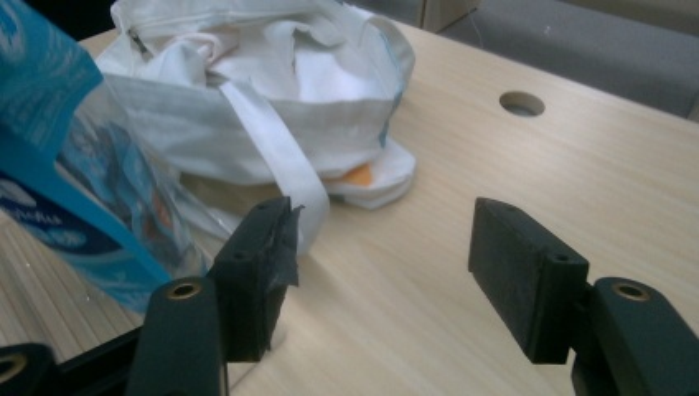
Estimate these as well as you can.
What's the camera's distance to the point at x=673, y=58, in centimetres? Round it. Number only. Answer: 157
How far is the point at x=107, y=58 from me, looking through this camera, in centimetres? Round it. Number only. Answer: 35
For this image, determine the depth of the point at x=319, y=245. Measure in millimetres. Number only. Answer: 281
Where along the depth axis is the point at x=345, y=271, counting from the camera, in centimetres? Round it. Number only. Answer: 27
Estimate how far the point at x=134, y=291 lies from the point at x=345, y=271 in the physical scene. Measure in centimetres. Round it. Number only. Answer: 13
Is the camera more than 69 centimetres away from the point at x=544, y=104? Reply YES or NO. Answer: NO
